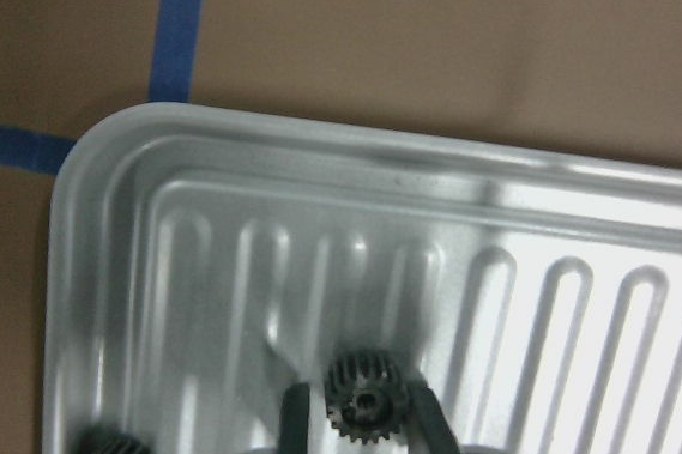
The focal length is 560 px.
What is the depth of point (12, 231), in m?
0.148
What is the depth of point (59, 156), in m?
0.144
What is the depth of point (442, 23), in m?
0.137
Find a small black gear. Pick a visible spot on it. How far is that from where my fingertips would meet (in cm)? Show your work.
Where the fingertips would meet: pixel (359, 423), depth ≈ 16.0 cm
Small black gear: pixel (366, 391), depth ≈ 14.3 cm
Ahead = object depth − fingertip depth = 14.3 − 16.0 = -1.7 cm
Right of the fingertips ≈ 0.0 cm
Down from the fingertips ≈ -1.5 cm
Straight-line distance = √(ahead² + right² + down²) = √((-1.7)² + 0.0² + (-1.5)²) = 2.3 cm
